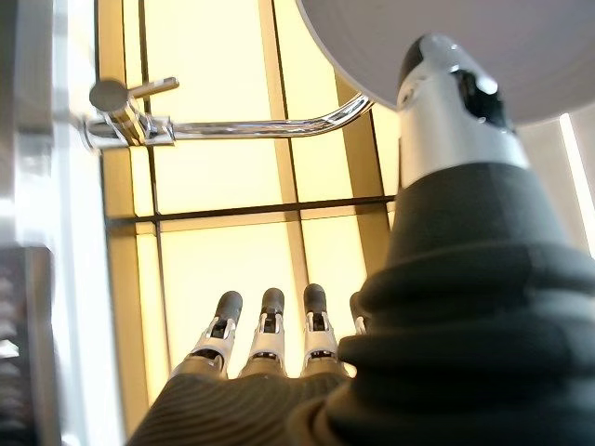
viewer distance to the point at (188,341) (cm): 43.3
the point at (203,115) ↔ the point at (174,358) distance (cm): 39.9
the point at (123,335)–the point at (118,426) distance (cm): 10.2
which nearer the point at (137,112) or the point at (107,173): point at (137,112)
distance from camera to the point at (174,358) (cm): 42.6
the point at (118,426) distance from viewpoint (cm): 33.8
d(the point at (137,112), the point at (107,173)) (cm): 11.0
